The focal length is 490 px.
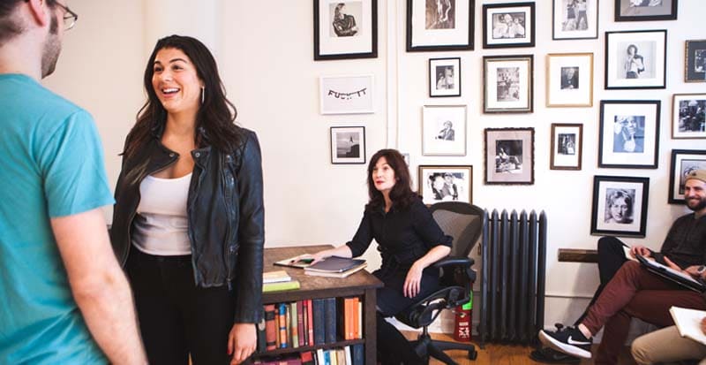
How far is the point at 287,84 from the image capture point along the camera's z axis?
341cm

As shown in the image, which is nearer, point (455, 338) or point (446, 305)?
point (446, 305)

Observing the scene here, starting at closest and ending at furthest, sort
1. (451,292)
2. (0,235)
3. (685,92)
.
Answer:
(0,235)
(451,292)
(685,92)

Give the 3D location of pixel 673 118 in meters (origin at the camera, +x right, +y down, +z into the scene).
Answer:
(2.03, -0.40, 3.07)

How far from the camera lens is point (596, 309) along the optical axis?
2695mm

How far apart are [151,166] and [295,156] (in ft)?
6.80

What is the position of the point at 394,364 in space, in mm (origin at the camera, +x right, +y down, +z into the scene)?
(199, 881, 2354)

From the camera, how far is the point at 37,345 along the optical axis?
712 millimetres

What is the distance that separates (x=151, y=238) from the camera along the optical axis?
136cm

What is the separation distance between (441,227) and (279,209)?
122 centimetres

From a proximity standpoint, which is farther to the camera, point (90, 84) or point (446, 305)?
point (90, 84)

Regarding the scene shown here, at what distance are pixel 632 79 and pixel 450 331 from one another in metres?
2.03

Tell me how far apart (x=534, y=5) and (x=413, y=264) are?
1.94 meters

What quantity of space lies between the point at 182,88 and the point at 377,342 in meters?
1.56

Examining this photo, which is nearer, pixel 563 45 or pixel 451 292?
pixel 451 292

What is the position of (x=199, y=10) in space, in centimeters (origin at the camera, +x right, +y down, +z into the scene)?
(-101, -113, 318)

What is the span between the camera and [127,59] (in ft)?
11.5

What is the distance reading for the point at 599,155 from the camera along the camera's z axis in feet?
10.3

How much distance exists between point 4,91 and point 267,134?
2774mm

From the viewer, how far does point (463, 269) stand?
256 centimetres

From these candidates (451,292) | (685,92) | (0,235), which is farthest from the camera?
(685,92)

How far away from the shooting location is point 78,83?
11.7 feet

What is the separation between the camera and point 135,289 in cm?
139
